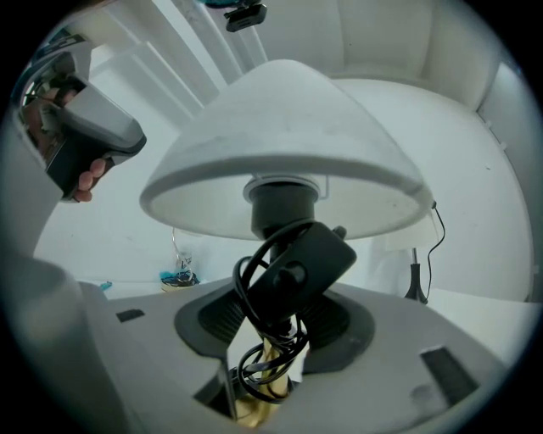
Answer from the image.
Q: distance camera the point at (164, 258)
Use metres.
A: Roughly 0.51 m.
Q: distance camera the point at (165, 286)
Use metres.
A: Roughly 0.39 m.
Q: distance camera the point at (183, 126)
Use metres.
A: Roughly 0.63 m.
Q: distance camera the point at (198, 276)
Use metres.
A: Roughly 0.66 m.
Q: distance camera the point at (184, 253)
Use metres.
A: Roughly 0.60 m.
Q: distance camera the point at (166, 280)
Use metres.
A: Roughly 0.45 m.
